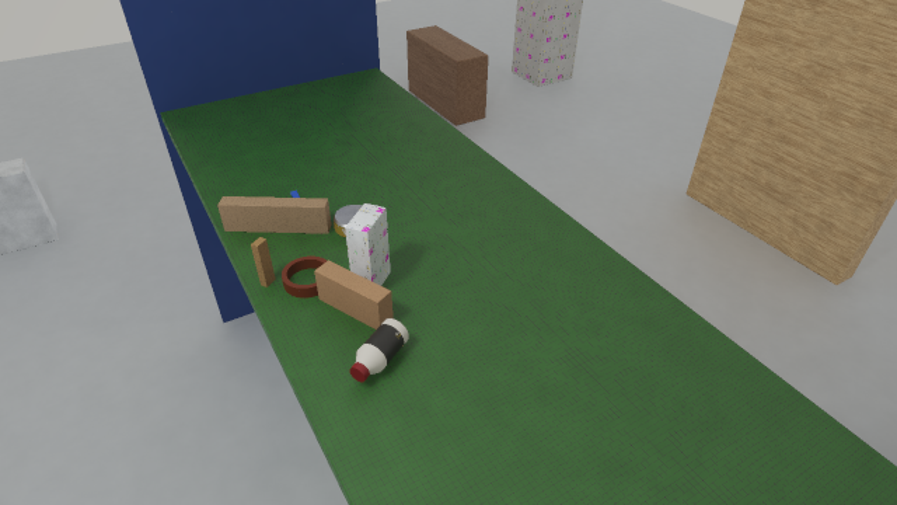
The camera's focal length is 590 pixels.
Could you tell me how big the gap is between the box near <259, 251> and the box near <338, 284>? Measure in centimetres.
10.8 cm.
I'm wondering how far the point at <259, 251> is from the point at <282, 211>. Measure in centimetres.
17.4 cm.
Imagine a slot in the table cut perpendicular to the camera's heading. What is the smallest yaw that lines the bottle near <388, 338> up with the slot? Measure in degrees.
61 deg.
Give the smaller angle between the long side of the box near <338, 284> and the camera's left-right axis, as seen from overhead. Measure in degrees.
34 deg.
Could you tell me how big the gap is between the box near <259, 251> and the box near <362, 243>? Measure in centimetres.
15.8 cm.
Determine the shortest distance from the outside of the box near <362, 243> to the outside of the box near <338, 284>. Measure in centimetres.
1.3 cm.
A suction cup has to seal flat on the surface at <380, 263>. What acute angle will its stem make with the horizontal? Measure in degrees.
0 deg.
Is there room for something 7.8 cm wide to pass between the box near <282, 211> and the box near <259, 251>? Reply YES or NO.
YES.
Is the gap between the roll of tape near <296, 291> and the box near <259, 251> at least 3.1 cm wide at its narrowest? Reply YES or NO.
NO.
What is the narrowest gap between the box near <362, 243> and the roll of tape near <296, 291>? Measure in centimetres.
4.8 cm.
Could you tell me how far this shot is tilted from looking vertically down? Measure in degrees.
51 deg.
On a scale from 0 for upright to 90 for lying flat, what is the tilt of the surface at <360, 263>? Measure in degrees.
0 deg.
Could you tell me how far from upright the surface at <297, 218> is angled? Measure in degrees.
0 deg.
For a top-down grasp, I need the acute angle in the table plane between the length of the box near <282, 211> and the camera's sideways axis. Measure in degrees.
2 deg.
